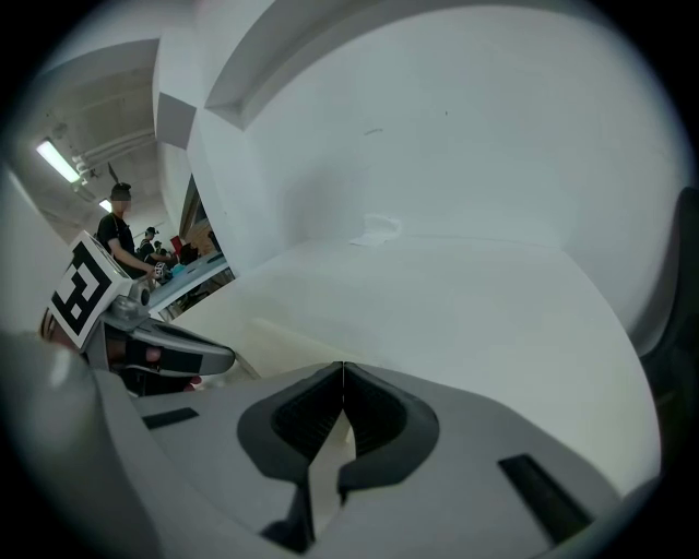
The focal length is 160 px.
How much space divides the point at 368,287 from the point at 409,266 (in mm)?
92

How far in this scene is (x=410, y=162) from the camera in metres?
0.332

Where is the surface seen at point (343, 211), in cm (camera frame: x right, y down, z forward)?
(-1.8, -21.7, 50.5)

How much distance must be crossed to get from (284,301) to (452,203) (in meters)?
0.427

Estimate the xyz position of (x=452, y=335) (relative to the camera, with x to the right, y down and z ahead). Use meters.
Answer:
(0.114, 0.062, 0.159)

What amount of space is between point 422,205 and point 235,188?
74.0 cm

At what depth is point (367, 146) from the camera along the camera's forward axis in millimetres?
360

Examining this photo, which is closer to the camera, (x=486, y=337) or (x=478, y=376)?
(x=478, y=376)

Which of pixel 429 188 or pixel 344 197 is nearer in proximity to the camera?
pixel 429 188

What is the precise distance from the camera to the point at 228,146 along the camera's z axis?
50.8 centimetres

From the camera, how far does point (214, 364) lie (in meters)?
0.130

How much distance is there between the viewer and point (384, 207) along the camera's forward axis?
42.7 cm

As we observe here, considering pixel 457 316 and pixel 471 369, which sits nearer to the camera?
pixel 471 369

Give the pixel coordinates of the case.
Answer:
(279,337)

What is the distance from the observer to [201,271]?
91.9cm

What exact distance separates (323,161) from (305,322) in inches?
18.73

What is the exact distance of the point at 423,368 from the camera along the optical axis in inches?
5.45

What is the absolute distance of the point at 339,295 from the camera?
27.9 centimetres
